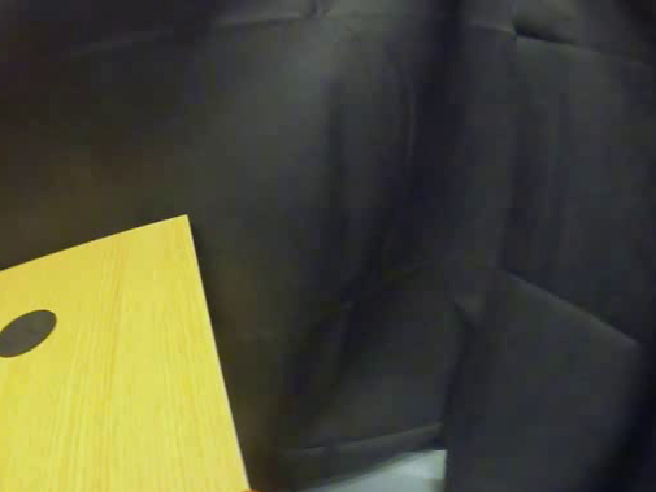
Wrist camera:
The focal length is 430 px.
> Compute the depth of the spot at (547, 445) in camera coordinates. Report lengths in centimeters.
54.8
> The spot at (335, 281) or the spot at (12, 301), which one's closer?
spot at (12, 301)
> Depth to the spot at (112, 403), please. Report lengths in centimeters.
19.4
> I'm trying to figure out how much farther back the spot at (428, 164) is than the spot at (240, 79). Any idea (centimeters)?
11.6
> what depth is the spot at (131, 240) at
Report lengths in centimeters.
40.1
